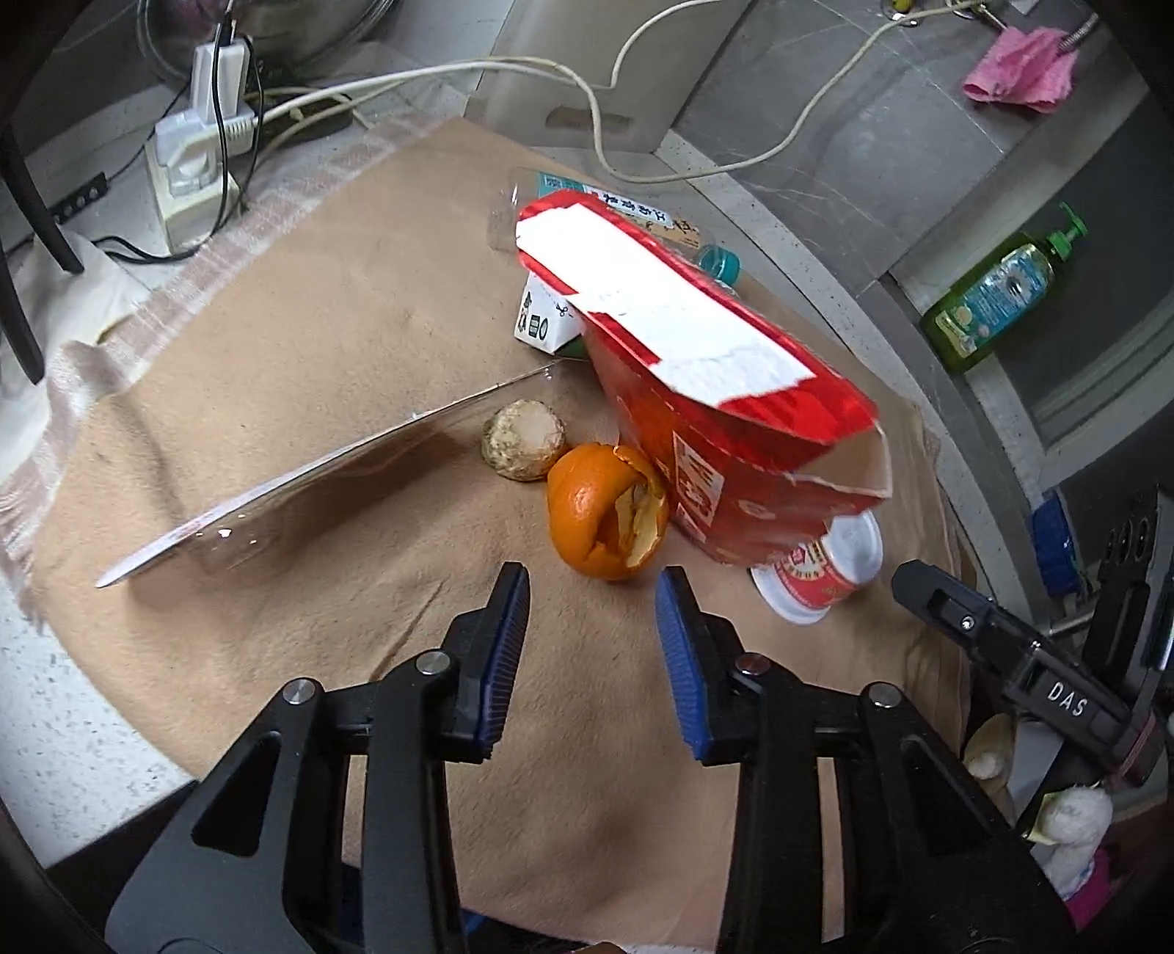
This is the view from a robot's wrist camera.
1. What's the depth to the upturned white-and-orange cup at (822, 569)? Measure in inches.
7.4
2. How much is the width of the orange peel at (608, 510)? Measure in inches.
1.8
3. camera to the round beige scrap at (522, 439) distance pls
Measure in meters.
0.182
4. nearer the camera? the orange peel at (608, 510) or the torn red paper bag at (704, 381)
torn red paper bag
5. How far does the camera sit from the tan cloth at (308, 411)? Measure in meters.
0.162
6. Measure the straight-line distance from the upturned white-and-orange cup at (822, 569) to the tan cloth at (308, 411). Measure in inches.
9.3
